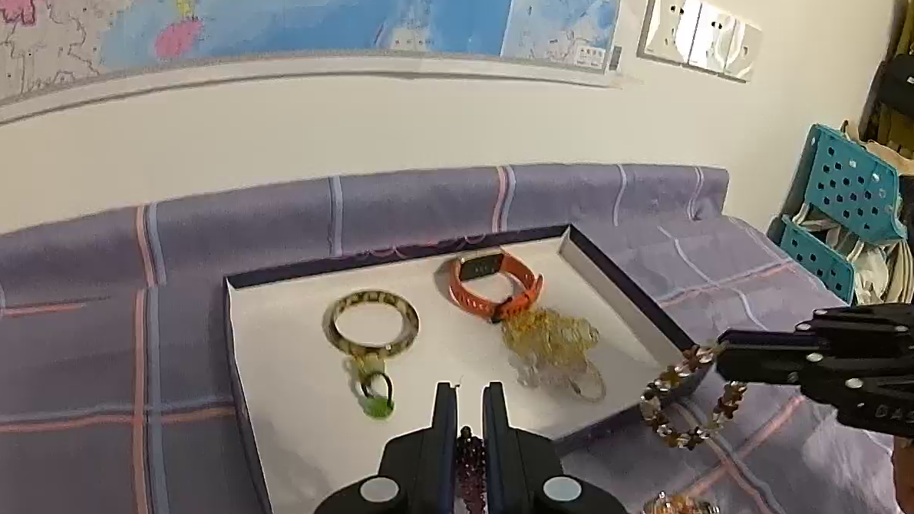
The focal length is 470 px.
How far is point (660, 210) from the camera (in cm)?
59.5
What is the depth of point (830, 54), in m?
0.634
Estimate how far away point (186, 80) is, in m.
0.291
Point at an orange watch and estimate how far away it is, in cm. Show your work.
Position in the image: (481, 266)
Edges: (452, 261), (529, 307)
Span in the image = √((529 − 452)² + (307 − 261)²) = 90 px
Real span ≈ 6.8 cm
Distance = focal length × real span ÷ span in the image = 470 × 6.8 ÷ 90 = 35.5 cm
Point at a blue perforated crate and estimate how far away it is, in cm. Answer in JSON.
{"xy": [796, 242], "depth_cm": 82.8}
